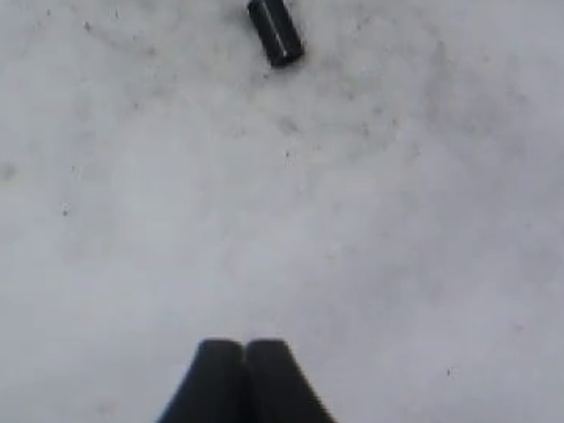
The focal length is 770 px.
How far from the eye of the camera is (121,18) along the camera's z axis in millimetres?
380

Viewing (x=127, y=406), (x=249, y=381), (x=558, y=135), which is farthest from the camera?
(x=558, y=135)

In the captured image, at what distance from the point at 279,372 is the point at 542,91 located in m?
0.321

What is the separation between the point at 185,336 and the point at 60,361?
0.058 metres

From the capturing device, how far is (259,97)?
1.239 ft

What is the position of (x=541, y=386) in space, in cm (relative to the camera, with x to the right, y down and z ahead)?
(11.9, 8.0, 36.5)

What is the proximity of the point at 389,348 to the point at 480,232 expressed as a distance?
71mm

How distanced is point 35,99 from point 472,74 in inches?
8.52

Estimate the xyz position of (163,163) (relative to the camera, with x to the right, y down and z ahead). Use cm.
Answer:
(-5.7, -2.3, 37.0)

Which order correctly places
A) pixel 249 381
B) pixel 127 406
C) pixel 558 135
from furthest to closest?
1. pixel 558 135
2. pixel 127 406
3. pixel 249 381

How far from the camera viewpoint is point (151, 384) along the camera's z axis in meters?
0.354

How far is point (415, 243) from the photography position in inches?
14.62

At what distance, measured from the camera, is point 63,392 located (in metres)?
0.351

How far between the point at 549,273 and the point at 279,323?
0.130m

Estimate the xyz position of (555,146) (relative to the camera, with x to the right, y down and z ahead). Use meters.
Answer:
(0.133, -0.032, 0.383)

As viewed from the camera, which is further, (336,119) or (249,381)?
(336,119)

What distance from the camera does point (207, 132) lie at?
0.373m

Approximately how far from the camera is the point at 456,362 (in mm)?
364

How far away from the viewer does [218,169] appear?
1.217ft

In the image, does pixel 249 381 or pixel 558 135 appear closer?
pixel 249 381

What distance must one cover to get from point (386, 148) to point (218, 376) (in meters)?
0.288

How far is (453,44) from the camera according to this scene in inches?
15.28

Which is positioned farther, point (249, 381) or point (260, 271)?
point (260, 271)
